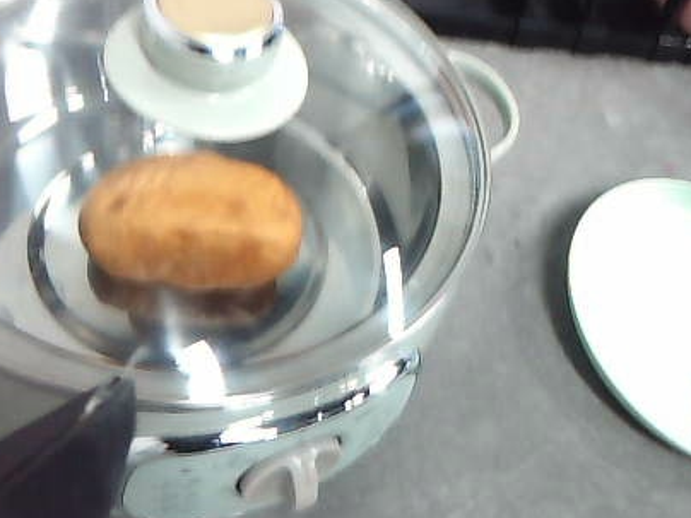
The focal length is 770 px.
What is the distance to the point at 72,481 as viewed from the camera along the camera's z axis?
98 mm

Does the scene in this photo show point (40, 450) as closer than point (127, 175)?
Yes

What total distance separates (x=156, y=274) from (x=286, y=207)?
0.06 m

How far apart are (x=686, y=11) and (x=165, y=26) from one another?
0.47m

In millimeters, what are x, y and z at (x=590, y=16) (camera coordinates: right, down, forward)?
(192, -191, 585)

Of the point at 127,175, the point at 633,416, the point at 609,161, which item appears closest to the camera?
the point at 127,175

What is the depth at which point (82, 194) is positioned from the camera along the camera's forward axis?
1.300ft

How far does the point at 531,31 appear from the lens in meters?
0.59

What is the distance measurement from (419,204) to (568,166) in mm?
226

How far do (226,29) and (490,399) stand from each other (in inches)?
10.16

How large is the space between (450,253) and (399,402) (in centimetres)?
6.4

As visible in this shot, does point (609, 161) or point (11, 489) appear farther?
point (609, 161)

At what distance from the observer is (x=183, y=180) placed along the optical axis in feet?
1.12

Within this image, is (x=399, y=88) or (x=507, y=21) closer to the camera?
(x=399, y=88)

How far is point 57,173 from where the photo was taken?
1.292ft

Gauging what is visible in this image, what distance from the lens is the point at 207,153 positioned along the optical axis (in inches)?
14.04

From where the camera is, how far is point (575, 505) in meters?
0.41

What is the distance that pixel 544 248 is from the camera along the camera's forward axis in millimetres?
496

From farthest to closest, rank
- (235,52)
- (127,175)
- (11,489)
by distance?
(127,175)
(235,52)
(11,489)

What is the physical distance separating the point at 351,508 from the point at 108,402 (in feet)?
0.98

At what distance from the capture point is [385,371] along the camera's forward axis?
0.29 m

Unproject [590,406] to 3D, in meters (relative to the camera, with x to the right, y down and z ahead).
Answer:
(0.141, 0.085, 0.440)

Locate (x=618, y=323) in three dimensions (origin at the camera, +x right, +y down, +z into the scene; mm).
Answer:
(170, 41, 474)
